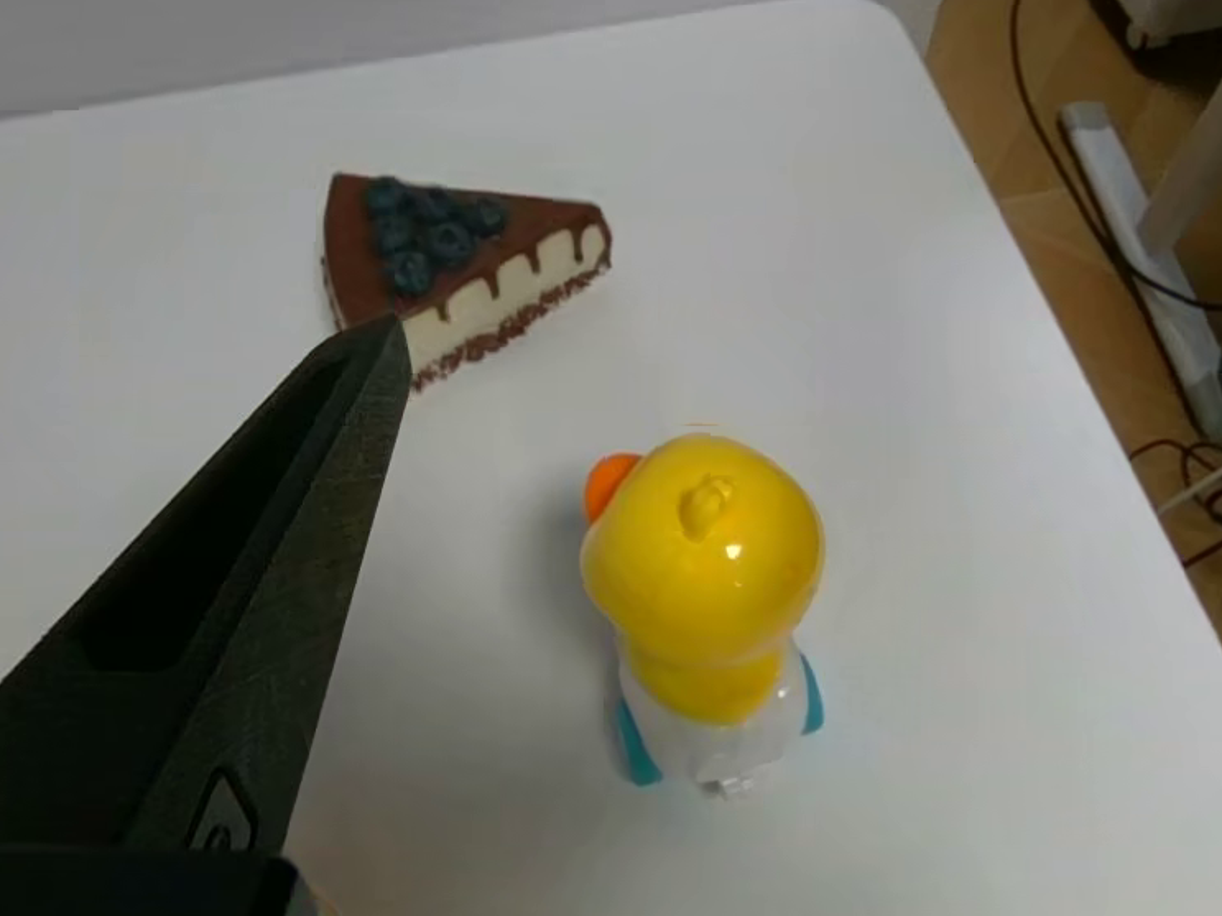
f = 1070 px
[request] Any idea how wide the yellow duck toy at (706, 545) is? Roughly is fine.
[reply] 44 millimetres
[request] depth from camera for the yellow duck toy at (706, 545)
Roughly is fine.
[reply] 222 millimetres
